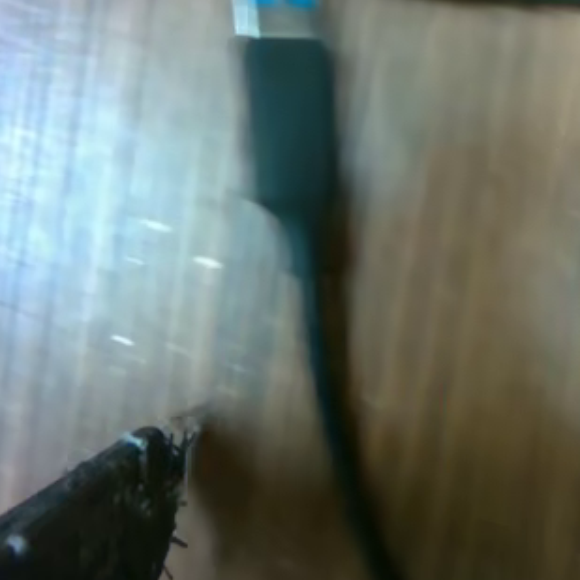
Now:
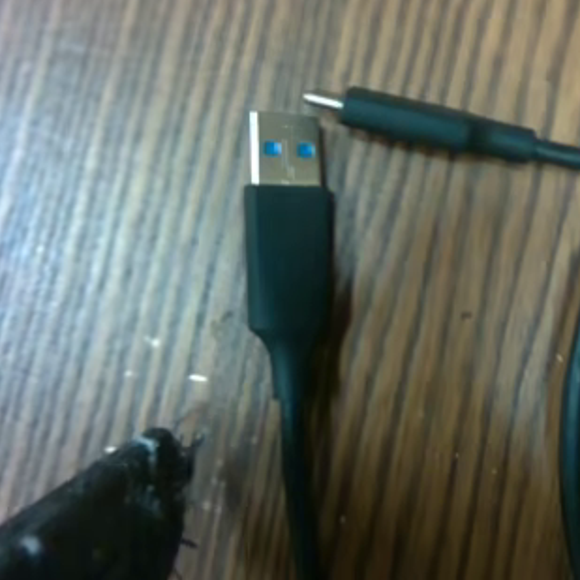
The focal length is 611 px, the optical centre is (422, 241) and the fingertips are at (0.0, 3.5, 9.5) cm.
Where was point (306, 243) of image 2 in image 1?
[307, 103]
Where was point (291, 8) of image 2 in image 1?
out of view
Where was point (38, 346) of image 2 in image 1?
[31, 236]
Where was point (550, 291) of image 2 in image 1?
out of view
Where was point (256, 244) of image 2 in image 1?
[253, 105]
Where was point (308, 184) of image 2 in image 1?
[304, 37]
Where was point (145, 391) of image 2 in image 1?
[151, 277]
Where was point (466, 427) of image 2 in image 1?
[500, 303]
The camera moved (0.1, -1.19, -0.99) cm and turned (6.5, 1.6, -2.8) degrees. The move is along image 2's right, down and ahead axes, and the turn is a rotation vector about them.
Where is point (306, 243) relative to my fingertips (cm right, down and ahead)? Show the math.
Match in image 1: (307, 103)
Lens distortion: small
With the camera's turn undone = (307, 103) rotated by (-6.5, -1.6, 2.8) degrees = (297, 168)
Parallax in y = 168 - 243 = -75 px
Pixels from centre = 168 - 241 = -73 px
Depth = (focal length * move down - pixels from centre * move ahead) / parallax = (611 * (-1.19) - (-73) * (-0.99)) / (-75) = (-727.09 - 72.27) / (-75) = -799.36 / (-75) = 10.7 cm
Right of the camera = (x - centre x) * depth / focal length = (306 - 422) * 10.7 / 611 = -2.0 cm
Down from the camera = (y - centre y) * depth / focal length = (243 - 241) * 10.7 / 611 = 0.0 cm
Offset = (right, down, depth) - fingertips = (-2.0, 0.0, 10.7) - (0.0, 3.5, 9.5) = (-2.0, -3.5, 1.2) cm
Between the fingers? no
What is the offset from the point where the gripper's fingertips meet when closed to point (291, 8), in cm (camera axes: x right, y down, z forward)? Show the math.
Match in image 1: out of view, so can't triangulate
Depth: about 11.8 cm
Right of the camera = (x - centre x) * depth / focal length = (291 - 422) * 11.8 / 611 = -2.5 cm
Down from the camera = (y - centre y) * depth / focal length = (8 - 241) * 11.8 / 611 = -4.5 cm
Offset = (right, down, depth) - fingertips = (-2.5, -4.5, 11.8) - (0.0, 3.5, 9.5) = (-2.5, -8.0, 2.3) cm
Between the fingers? no
